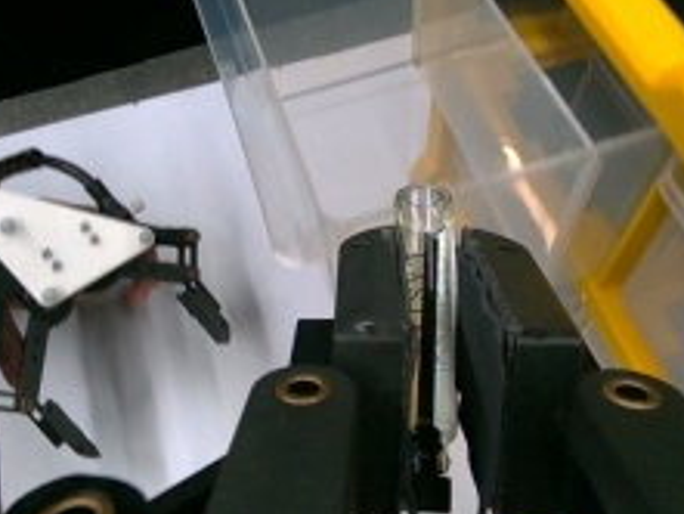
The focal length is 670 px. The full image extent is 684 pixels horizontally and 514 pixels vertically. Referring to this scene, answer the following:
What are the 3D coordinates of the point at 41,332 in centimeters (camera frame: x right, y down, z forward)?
(-15.7, 4.0, 35.8)

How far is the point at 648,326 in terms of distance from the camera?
8.46 inches

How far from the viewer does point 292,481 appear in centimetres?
5.8

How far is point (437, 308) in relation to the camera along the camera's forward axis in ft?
0.30

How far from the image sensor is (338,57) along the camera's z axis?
265mm

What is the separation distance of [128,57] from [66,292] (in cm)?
107.9

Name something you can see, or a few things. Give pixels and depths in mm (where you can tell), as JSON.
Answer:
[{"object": "small clear tube", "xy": [425, 311]}, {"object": "open drawer", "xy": [326, 60], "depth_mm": 264}]

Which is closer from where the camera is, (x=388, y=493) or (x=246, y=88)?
(x=388, y=493)

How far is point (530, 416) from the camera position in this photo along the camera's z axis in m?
0.07

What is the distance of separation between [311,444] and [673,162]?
13.5cm

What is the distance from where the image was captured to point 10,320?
0.36m

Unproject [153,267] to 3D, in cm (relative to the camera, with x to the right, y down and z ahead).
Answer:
(-10.9, 0.6, 39.3)

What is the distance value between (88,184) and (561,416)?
1.030 ft

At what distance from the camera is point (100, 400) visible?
43.6 cm

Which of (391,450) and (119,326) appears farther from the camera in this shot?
(119,326)

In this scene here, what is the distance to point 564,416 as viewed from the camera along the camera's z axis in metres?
0.07

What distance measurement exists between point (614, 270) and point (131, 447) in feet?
1.05

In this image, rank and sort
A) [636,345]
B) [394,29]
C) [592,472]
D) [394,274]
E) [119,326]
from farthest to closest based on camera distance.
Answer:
1. [119,326]
2. [394,29]
3. [636,345]
4. [394,274]
5. [592,472]
